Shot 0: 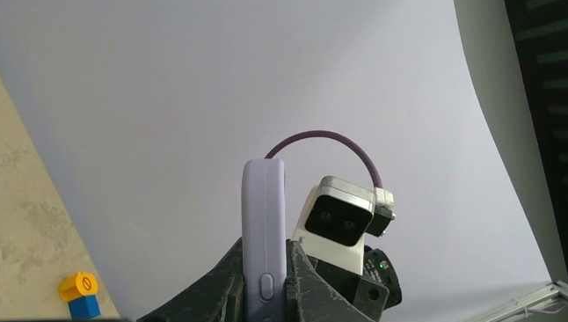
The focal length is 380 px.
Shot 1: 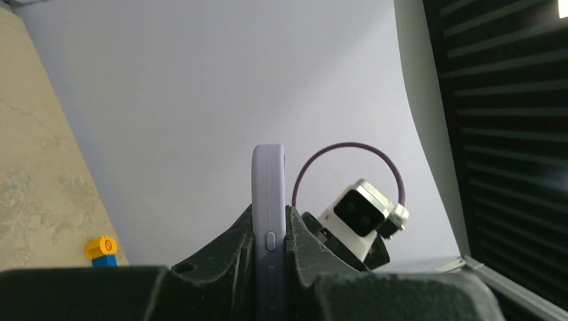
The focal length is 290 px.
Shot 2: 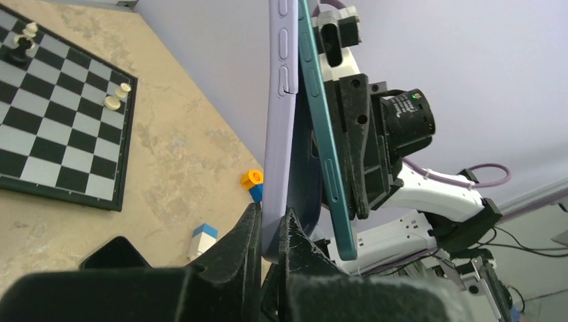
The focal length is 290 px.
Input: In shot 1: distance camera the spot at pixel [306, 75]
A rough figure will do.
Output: From where the picture was taken, the spot at pixel [306, 75] is about 0.80 meters away.
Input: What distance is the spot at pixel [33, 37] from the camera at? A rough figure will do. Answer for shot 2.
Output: The camera sees the spot at pixel [33, 37] at a depth of 0.46 meters.
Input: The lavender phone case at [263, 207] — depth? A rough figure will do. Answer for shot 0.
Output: The lavender phone case at [263, 207] sits 0.11 meters from the camera.
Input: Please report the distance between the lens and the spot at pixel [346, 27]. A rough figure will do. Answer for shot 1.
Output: Measured from the camera, the spot at pixel [346, 27] is 0.81 meters away.
